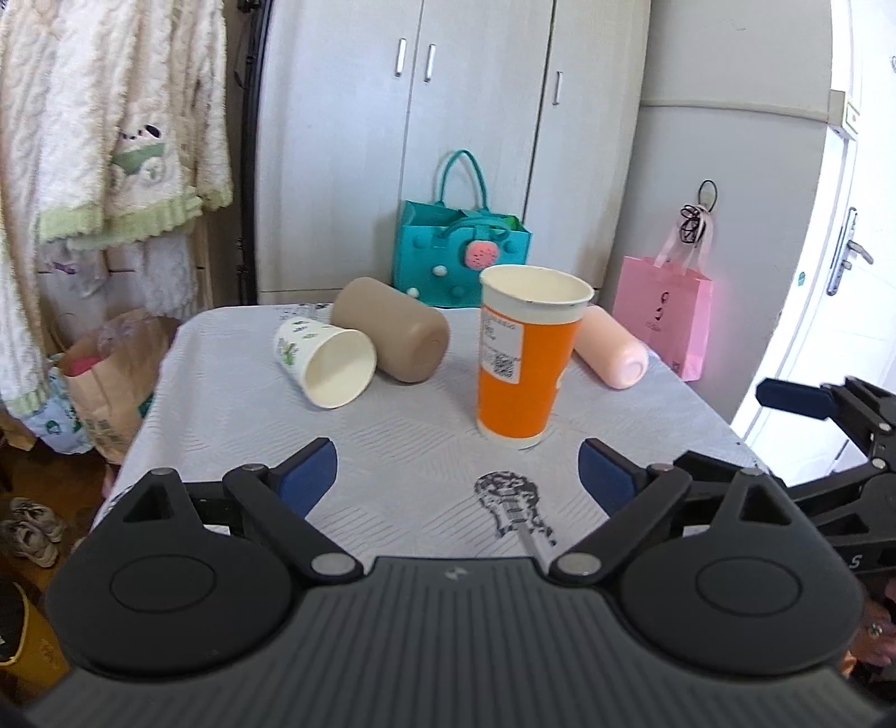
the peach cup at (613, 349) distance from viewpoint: 41.7 centimeters
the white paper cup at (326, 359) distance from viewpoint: 32.9 centimeters
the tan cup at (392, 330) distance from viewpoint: 35.9 centimeters
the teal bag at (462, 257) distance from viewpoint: 86.5 centimeters
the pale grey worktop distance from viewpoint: 29.7 centimeters
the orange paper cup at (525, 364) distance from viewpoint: 28.2 centimeters
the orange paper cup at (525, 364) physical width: 6.6 centimeters
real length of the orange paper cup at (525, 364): 13.7 centimeters
